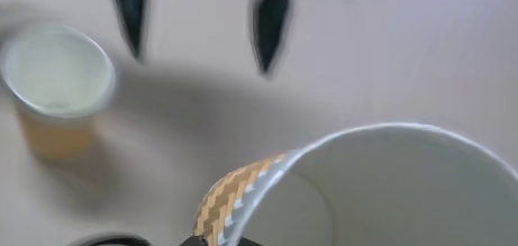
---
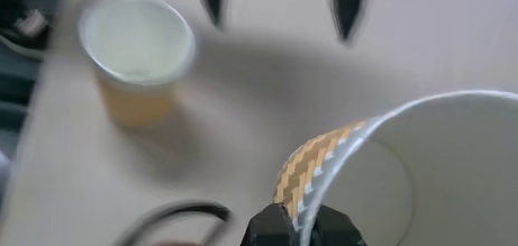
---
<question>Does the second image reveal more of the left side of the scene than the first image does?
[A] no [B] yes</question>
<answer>B</answer>
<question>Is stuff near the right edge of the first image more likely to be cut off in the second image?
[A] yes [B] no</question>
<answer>A</answer>
